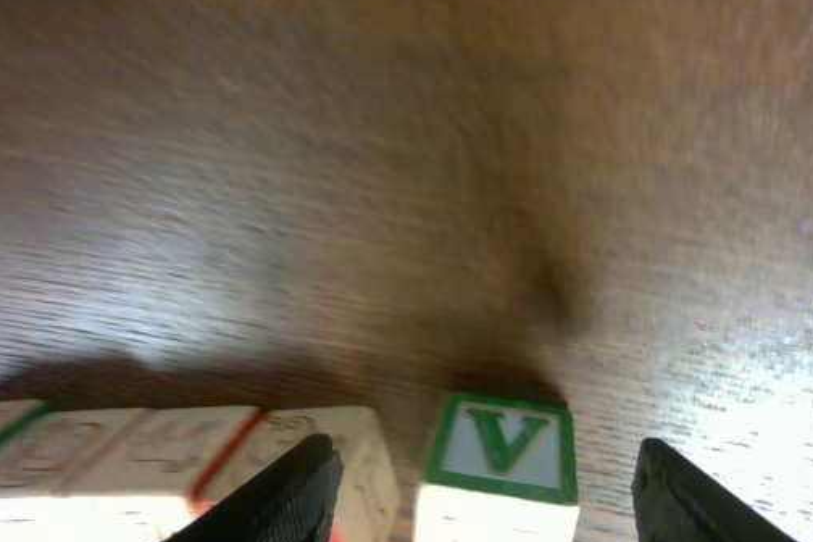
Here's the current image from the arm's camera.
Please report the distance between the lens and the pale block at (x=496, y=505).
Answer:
It's about 9.7 cm away.
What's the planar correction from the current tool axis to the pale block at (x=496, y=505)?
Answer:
Correction is 0.3 cm to the right and 0.9 cm down.
